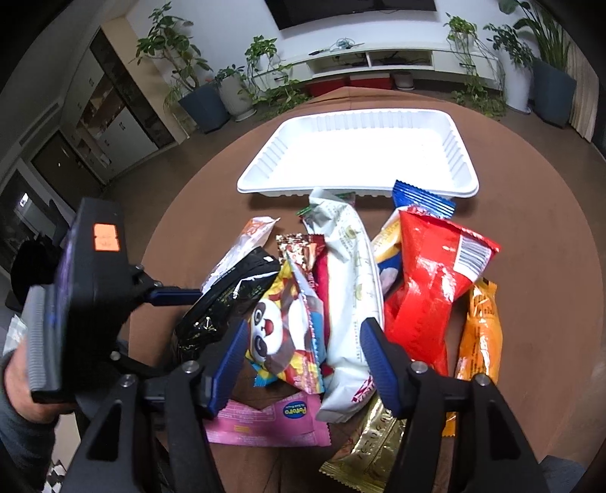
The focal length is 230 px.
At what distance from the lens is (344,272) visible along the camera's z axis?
145 millimetres

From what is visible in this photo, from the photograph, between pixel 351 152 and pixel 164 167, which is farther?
pixel 164 167

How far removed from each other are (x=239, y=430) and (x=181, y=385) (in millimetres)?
110

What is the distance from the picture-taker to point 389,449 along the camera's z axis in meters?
0.10

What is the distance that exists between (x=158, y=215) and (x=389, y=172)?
170.7 cm

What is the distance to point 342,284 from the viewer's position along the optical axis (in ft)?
0.46

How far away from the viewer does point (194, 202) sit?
0.33m

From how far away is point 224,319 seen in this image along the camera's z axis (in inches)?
7.07

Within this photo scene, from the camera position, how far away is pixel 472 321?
0.379 ft

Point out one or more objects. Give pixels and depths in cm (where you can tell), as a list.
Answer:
- panda snack bag [284, 333]
- pink packet [265, 421]: 13.4 cm
- blue wrapper [424, 201]: 15.6 cm
- long white packet [348, 288]: 13.9 cm
- red bag [428, 280]: 11.5 cm
- empty white tray [360, 151]: 26.2 cm

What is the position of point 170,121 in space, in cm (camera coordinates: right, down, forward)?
(-159.8, -166.2, 201.8)

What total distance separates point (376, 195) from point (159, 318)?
270mm

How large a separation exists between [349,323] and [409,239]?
6.1 cm

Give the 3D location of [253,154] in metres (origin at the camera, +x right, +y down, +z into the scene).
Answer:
(-0.087, -0.178, 0.348)

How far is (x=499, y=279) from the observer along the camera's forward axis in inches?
4.99

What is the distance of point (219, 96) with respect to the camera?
1692 millimetres

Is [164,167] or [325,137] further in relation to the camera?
[164,167]

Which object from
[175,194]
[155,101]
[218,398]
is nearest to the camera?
[218,398]
